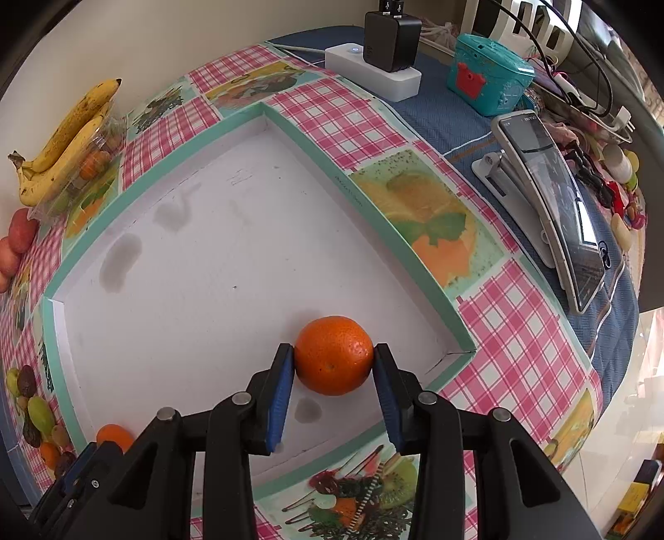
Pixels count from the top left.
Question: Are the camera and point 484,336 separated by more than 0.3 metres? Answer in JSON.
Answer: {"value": false}

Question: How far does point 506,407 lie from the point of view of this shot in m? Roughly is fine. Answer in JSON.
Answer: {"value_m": 0.12}

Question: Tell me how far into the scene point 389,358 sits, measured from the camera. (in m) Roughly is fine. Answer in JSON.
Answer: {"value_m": 0.10}

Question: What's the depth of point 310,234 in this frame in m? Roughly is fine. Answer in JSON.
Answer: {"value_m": 0.16}

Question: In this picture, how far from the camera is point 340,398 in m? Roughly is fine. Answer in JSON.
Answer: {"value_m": 0.13}

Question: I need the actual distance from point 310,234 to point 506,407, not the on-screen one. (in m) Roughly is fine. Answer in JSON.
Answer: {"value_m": 0.18}

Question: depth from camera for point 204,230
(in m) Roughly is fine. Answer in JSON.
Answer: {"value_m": 0.17}

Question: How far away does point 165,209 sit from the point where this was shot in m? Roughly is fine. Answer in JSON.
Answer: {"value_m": 0.17}

